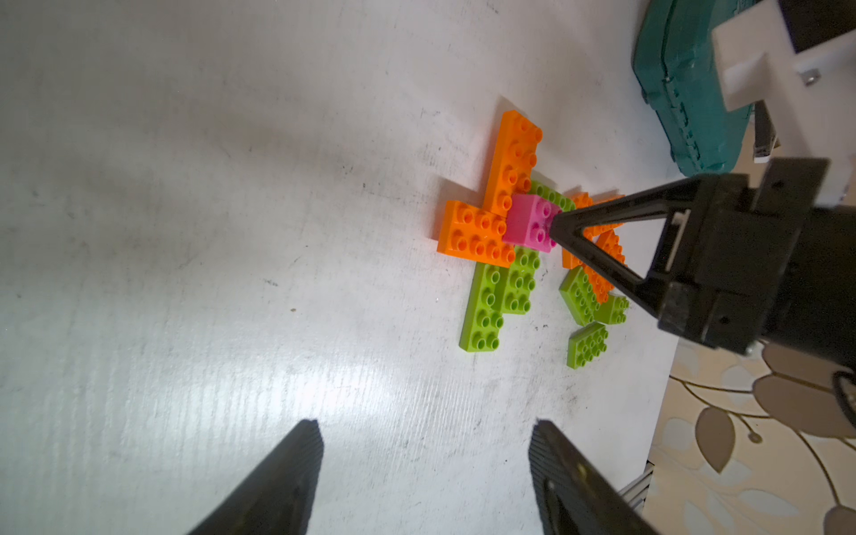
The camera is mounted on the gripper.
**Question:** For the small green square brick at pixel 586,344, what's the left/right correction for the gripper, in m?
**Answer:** 0.175 metres right

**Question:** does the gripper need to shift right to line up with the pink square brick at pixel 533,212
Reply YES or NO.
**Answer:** YES

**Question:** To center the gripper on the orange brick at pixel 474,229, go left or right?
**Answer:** Right

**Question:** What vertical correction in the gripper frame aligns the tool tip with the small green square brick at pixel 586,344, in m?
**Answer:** 0.129 metres down

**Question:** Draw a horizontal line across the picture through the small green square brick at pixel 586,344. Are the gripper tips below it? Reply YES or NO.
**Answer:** YES

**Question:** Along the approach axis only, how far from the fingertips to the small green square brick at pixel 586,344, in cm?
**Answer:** Approximately 19.1 centimetres

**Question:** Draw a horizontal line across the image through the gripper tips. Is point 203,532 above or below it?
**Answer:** Below

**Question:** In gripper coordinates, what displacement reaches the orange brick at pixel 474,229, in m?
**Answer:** 0.031 metres right; 0.022 metres up; 0.117 metres forward

